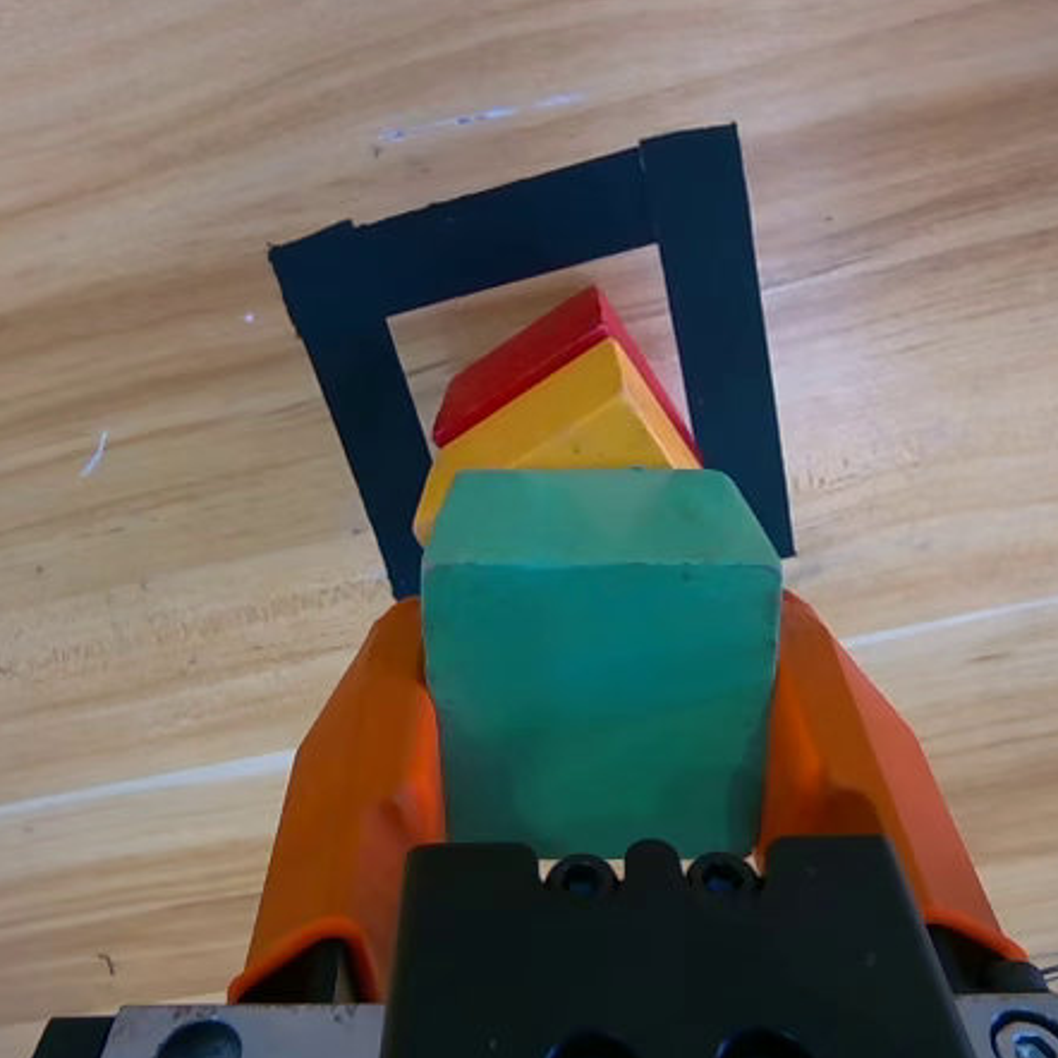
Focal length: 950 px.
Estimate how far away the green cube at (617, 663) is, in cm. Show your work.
Physical span ≈ 4.0 cm
Endpoints: (427, 663), (774, 663)
Apparent span = 774 - 427 = 347 px
Depth = focal length × physical span / apparent span = 950 × 4.0 / 347 = 11.0 cm
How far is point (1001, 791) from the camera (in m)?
0.27
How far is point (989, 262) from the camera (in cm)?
20.3
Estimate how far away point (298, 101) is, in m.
0.19
